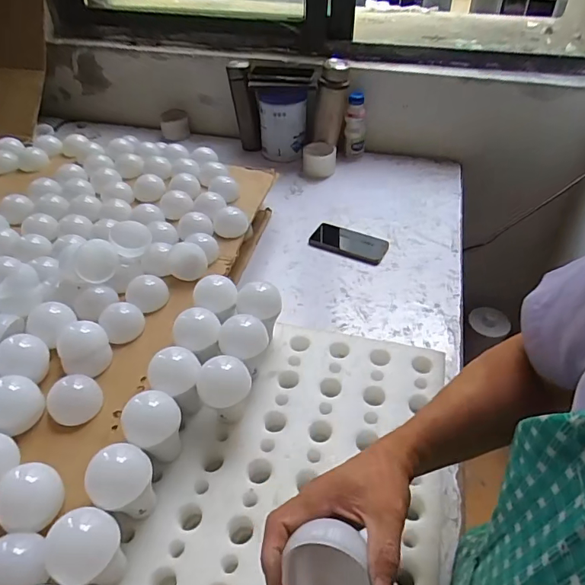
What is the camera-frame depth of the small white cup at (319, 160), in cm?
123.0
